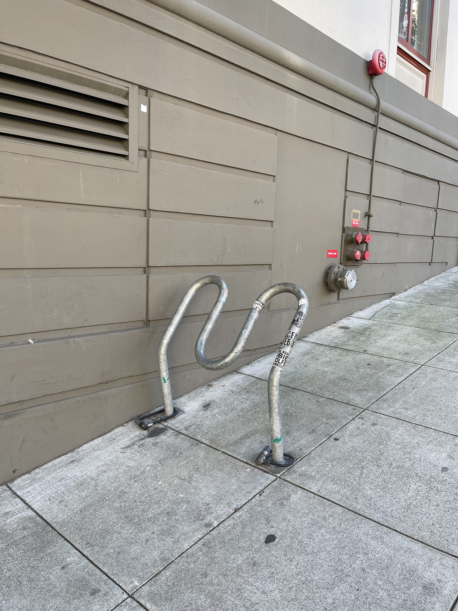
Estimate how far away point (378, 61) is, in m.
5.25
